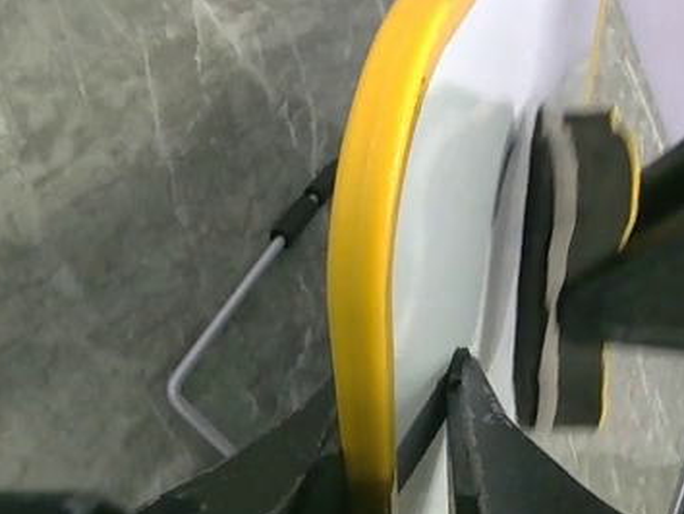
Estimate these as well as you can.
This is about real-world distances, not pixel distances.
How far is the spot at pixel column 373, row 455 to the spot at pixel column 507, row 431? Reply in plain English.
The estimated distance from the spot at pixel column 507, row 431 to the spot at pixel column 373, row 455 is 1.8 cm.
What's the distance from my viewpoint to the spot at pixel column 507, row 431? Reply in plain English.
From where the picture was taken, the spot at pixel column 507, row 431 is about 10.0 cm away.
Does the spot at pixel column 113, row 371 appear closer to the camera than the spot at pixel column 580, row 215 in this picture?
no
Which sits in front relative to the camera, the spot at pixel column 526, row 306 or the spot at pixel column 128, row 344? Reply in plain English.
Of the spot at pixel column 128, row 344 and the spot at pixel column 526, row 306, the one nearer the lens is the spot at pixel column 526, row 306.
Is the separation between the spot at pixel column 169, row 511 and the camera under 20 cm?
yes
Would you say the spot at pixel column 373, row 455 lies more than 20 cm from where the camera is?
no
